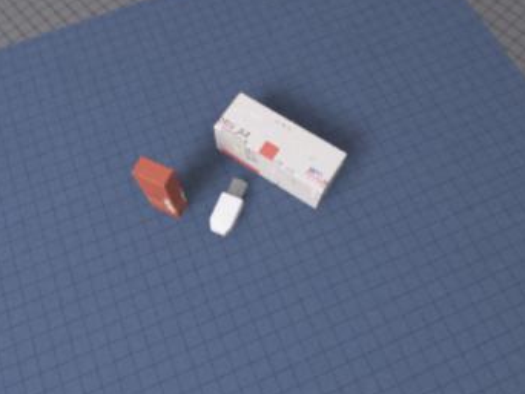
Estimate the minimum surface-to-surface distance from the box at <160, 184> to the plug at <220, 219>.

0.9 inches

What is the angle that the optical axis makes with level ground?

72°

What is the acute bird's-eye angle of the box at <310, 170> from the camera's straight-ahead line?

61°

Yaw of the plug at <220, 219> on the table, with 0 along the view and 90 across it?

18°

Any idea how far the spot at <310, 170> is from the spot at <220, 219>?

3.0 inches

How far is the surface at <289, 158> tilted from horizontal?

1°

